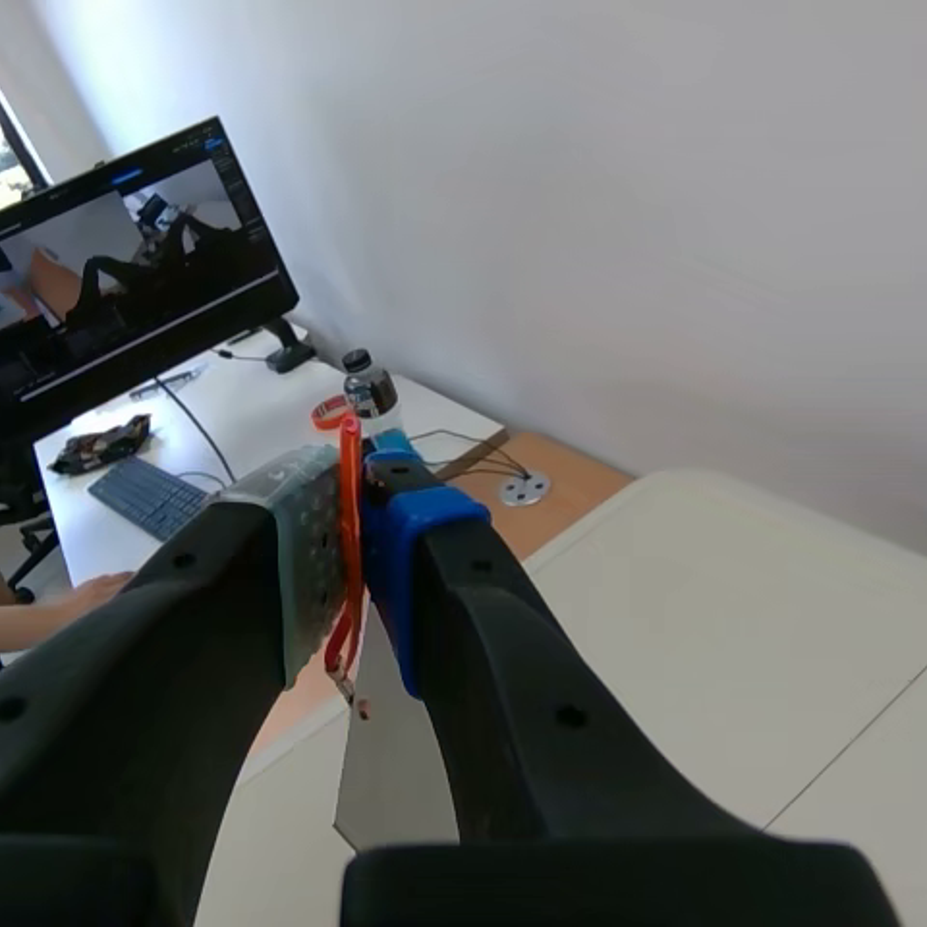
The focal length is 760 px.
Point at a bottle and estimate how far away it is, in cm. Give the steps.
Pixel: (371, 394)
Opposite edges: (350, 401), (393, 383)
Size in the image = √((393 − 350)² + (401 − 383)²) = 47 px
Real size ≈ 6.6 cm
Depth = focal length × real size / size in the image = 760 × 6.6 / 47 = 106.7 cm
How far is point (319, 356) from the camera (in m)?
1.79
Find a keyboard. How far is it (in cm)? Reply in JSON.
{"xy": [143, 493], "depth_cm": 140.5}
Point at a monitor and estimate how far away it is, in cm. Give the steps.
Pixel: (58, 300)
Opposite edges: (45, 190), (131, 384)
Size in the image = √((131 − 45)² + (384 − 190)²) = 212 px
Real size ≈ 36.0 cm
Depth = focal length × real size / size in the image = 760 × 36.0 / 212 = 129.1 cm
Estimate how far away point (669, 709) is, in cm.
48.3
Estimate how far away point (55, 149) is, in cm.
277.4
